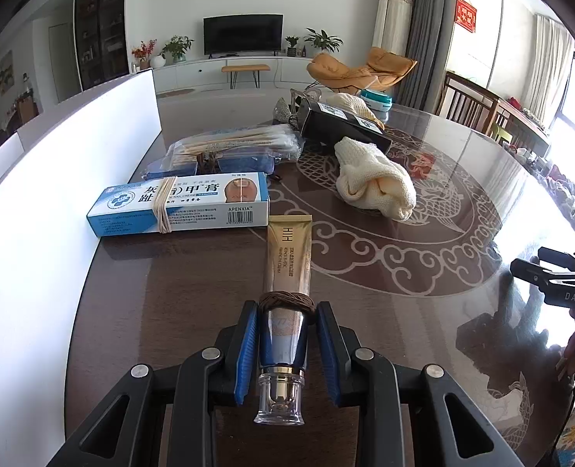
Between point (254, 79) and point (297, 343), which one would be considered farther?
point (254, 79)

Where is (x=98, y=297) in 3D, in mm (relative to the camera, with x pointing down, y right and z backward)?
(42, -130, -121)

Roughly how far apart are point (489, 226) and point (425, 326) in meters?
0.182

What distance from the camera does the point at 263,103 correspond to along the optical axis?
392 millimetres

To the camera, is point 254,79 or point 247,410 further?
point 254,79

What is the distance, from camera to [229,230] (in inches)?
6.73

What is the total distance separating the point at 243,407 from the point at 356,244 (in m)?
0.131

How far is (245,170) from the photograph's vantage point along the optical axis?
0.673 ft

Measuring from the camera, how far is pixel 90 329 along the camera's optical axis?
10.5cm

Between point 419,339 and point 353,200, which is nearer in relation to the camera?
point 419,339

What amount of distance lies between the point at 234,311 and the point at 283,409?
65 mm

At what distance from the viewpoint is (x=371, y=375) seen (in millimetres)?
61

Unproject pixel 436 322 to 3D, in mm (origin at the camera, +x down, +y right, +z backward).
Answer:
(58, 100, -128)

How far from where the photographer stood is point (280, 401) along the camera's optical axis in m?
0.078

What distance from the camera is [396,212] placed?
170mm

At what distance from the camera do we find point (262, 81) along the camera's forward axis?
7.489 feet

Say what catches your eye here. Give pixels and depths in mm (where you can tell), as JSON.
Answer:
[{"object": "blue-and-white nail cream box", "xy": [181, 205], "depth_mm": 146}, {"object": "cream knitted cloth", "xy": [372, 181], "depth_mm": 173}, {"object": "white board", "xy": [57, 195]}, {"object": "gold cream tube", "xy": [289, 261], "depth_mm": 128}]

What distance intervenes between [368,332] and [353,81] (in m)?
1.858
